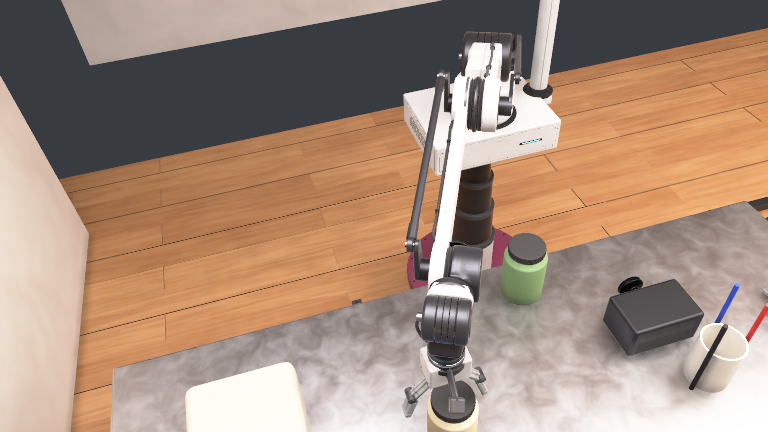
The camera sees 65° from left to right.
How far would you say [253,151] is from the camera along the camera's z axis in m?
3.330

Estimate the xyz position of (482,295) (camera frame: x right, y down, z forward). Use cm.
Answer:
(24.2, 19.5, 149.0)

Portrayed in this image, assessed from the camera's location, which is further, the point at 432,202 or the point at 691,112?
the point at 691,112

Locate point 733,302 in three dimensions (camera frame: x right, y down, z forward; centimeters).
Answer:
(82.4, 20.4, 143.2)

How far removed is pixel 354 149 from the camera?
10.798ft

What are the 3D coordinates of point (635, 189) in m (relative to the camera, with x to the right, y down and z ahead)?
(1.216, -0.128, 2.934)

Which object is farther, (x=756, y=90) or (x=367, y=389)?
(x=756, y=90)

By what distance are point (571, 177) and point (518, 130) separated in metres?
1.429

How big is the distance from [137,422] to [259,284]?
134.7cm

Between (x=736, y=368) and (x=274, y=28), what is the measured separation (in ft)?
12.551

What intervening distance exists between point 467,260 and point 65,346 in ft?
6.391

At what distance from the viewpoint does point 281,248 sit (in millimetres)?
2785

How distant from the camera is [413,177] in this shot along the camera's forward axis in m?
3.094

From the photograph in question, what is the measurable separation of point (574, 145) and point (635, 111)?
1.609ft

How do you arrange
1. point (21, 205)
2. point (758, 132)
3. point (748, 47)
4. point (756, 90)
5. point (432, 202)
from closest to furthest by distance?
1. point (21, 205)
2. point (432, 202)
3. point (758, 132)
4. point (756, 90)
5. point (748, 47)

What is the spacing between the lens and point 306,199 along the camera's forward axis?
301.9cm

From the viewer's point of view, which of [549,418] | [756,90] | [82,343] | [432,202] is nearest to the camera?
[549,418]

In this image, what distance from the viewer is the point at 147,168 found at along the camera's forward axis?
10.743ft

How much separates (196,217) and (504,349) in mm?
2011

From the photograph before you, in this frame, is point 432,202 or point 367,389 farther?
point 432,202

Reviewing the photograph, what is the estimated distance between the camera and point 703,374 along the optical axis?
1246 mm

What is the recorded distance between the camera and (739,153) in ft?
10.116

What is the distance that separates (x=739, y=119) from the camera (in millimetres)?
3288
